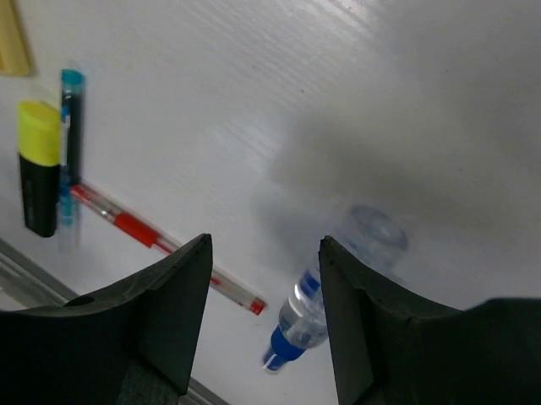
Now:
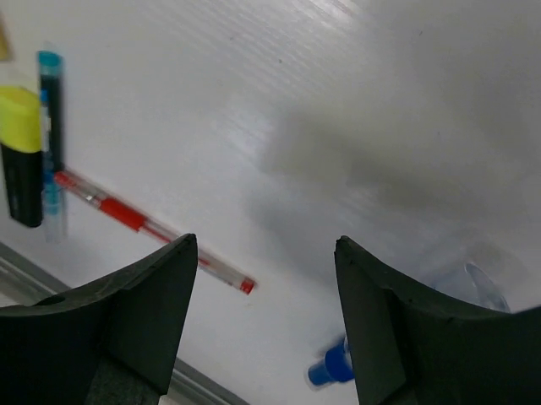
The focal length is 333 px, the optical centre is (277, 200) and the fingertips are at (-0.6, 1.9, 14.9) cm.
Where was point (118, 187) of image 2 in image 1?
[133, 203]
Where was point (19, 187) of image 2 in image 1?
[35, 198]
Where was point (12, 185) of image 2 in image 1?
[28, 196]
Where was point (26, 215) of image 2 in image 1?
[40, 225]
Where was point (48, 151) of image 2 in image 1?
[66, 165]
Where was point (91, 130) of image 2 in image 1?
[109, 147]
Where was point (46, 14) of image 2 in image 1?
[71, 34]
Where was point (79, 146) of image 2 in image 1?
[97, 161]
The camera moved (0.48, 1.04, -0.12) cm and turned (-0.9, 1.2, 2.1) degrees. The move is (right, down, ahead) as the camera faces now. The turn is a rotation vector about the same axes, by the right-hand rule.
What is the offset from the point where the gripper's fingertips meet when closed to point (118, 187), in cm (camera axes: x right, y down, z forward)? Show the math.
Same point in image 1: (133, 203)
Lens distortion: small
Corrected for the turn = (133, 203) rotated by (0.9, -1.2, -2.1) degrees = (125, 203)
Disparity in y = 203 − 187 = 16 px
Pixels from centre = 203 − 200 = 3 px
Depth = (focal length × move down − pixels from centre × move ahead) ÷ disparity = (333 × 1.04 − 3 × (-0.12)) ÷ 16 = (346.32 − (-0.36)) ÷ 16 = 346.68 ÷ 16 = 21.7 cm
Right of the camera = (x − centre x) × depth ÷ focal length = (118 − 277) × 21.7 ÷ 333 = -10.4 cm
Down from the camera = (y − centre y) × depth ÷ focal length = (187 − 200) × 21.7 ÷ 333 = -0.8 cm
Offset = (right, down, depth) − fingertips = (-10.4, -0.8, 21.7) − (-0.6, 1.9, 14.9) = (-9.8, -2.7, 6.8) cm
Between the fingers? no
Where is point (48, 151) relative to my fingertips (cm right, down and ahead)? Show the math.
Same point in image 1: (66, 165)
Lens distortion: small
Corrected for the turn = (66, 165) rotated by (0.9, -1.2, -2.1) degrees = (54, 167)
Disparity in y = 167 − 151 = 16 px
Pixels from centre = 167 − 200 = -33 px
Depth = (focal length × move down − pixels from centre × move ahead) ÷ disparity = (333 × 1.04 − (-33) × (-0.12)) ÷ 16 = (346.32 − 3.96) ÷ 16 = 342.36 ÷ 16 = 21.4 cm
Right of the camera ≈ -15.0 cm
Down from the camera ≈ -3.2 cm
Offset = (right, down, depth) − fingertips = (-15.0, -3.2, 21.4) − (-0.6, 1.9, 14.9) = (-14.4, -5.1, 6.5) cm
Between the fingers? no
